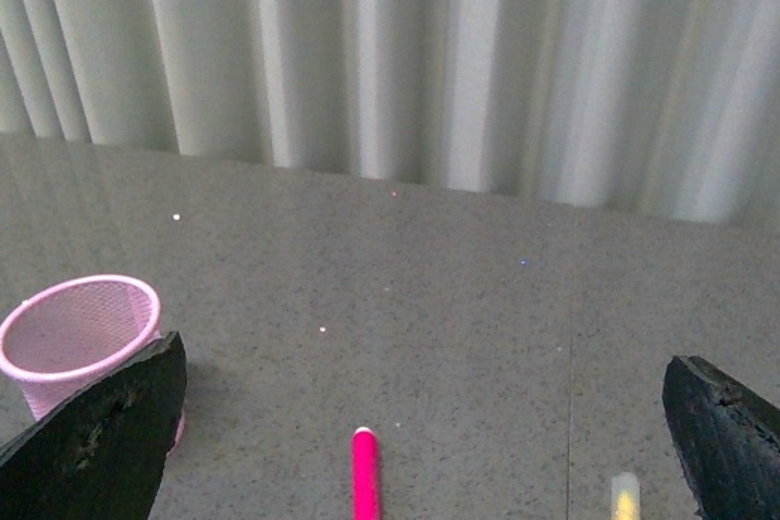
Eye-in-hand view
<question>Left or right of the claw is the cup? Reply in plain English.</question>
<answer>To bring the tool in line with the cup, nudge it left.</answer>
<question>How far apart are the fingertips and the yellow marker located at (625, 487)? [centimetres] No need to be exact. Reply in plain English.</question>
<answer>The Euclidean distance from the gripper fingertips to the yellow marker located at (625, 487) is 32 centimeters.</answer>
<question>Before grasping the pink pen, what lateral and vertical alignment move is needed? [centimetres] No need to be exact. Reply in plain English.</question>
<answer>For a straight-on approach to the pink pen, shift the end effector 2 centimeters to the left and 23 centimeters down.</answer>
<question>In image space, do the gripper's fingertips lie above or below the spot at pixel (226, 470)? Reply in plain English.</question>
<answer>The gripper's fingertips appear above the spot at pixel (226, 470) in the image.</answer>
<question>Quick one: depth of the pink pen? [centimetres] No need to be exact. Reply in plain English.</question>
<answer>The camera is separated from the pink pen by 34 centimeters.</answer>
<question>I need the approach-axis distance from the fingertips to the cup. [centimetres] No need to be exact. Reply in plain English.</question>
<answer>The forward distance from the fingertips along the approach axis to the cup is 23 centimeters.</answer>
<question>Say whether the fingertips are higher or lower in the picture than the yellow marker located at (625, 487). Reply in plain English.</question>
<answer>The fingertips are higher in the picture.</answer>
